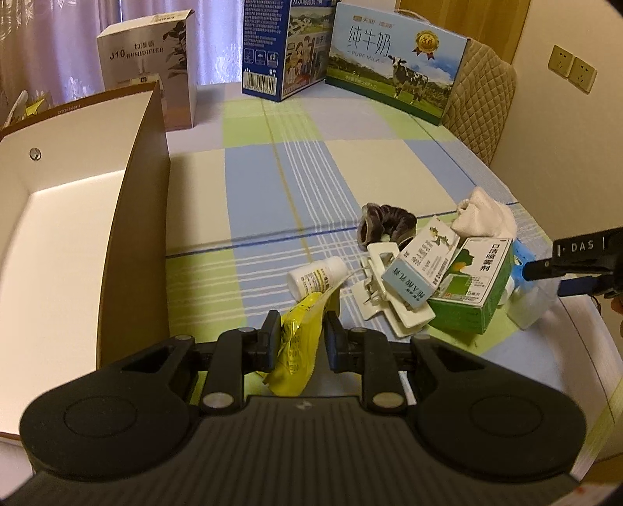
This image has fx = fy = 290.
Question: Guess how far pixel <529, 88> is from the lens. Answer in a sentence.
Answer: I'd say 616 millimetres.

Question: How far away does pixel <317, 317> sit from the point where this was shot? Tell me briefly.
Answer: Roughly 138 millimetres from the viewpoint.

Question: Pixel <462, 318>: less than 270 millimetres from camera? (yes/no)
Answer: yes

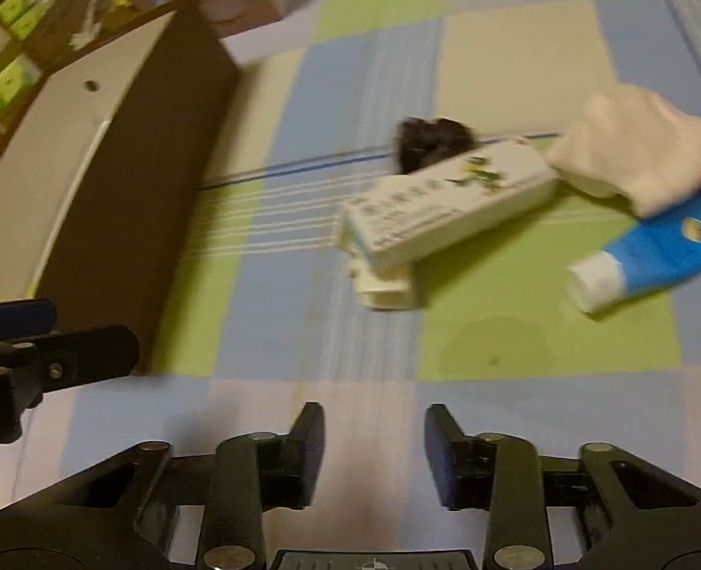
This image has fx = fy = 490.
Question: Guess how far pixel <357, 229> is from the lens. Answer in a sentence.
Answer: I'd say 263 millimetres.

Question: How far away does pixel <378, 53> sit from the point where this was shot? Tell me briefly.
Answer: Roughly 423 millimetres from the viewpoint.

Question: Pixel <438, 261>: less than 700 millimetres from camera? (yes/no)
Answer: yes

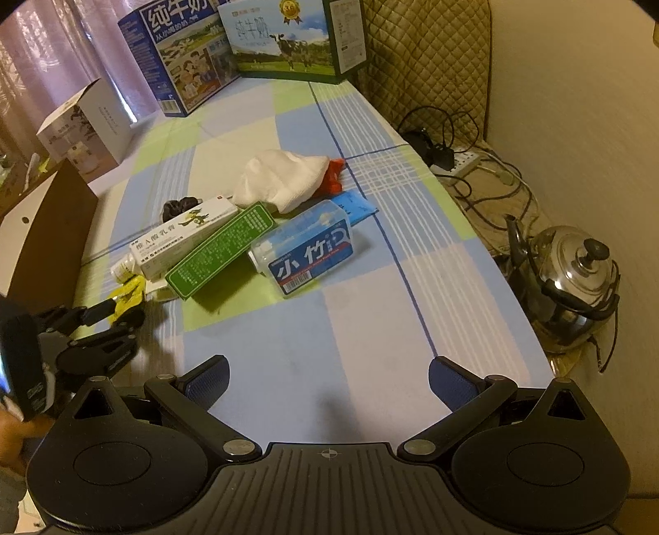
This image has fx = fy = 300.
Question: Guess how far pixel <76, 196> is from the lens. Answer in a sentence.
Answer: I'd say 378 millimetres.

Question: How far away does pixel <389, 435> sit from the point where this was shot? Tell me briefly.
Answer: Roughly 210 millimetres from the viewpoint.

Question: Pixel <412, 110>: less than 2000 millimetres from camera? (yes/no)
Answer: yes

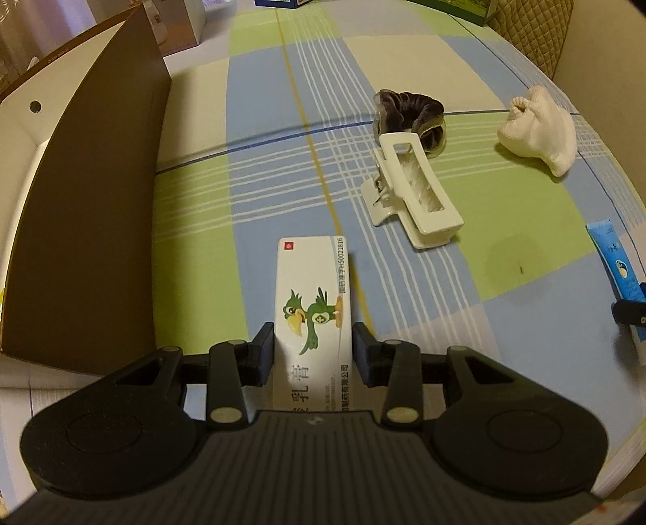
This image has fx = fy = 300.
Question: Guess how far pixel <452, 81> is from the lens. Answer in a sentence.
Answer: I'd say 265 millimetres.

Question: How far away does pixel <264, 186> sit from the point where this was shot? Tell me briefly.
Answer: Roughly 216 millimetres from the viewpoint.

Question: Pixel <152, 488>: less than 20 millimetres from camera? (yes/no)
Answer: no

